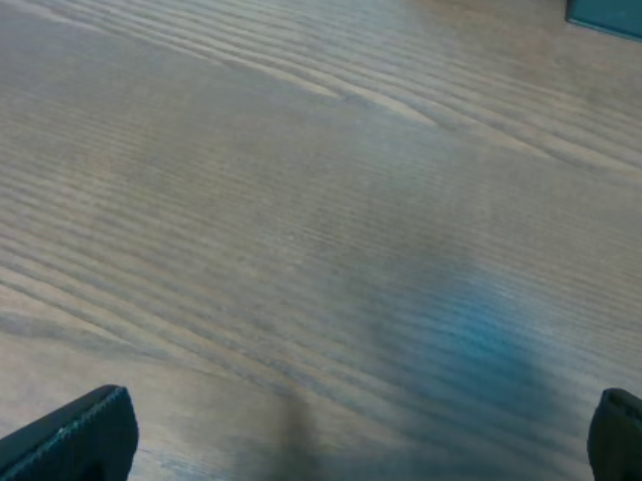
Relative to the camera, is the spot at (132,80) farther off than the spot at (92,179)?

Yes.

distance camera the spot at (635,354)
(in meters) Number only.

0.217

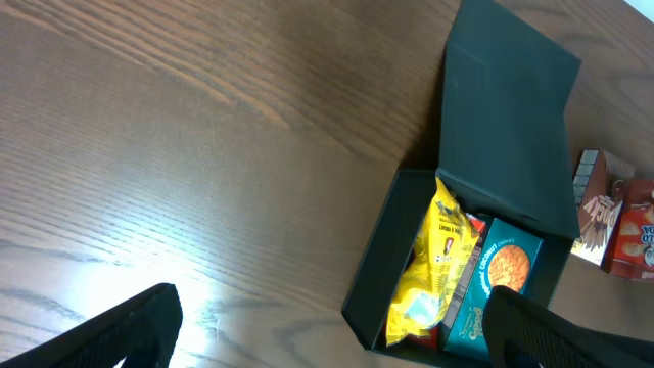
Relative to the camera, is the spot at (130,204) farther off than the spot at (608,232)?

No.

distance camera the spot at (472,341)
(in meters) Number only.

0.379

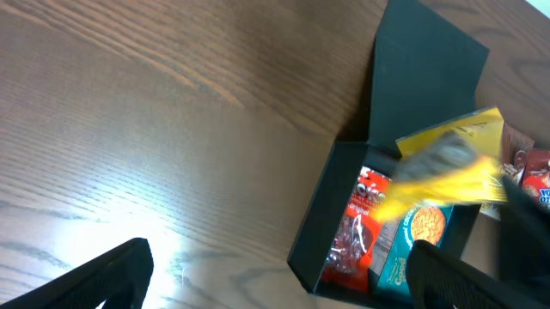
distance camera the spot at (454,223)
(in meters) Number only.

0.387

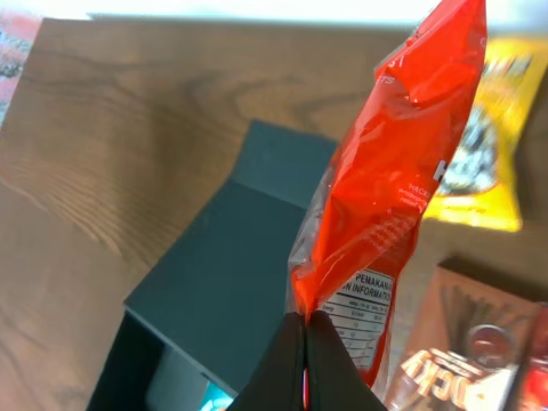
distance camera the spot at (528,30)
(in meters) Number only.

0.311

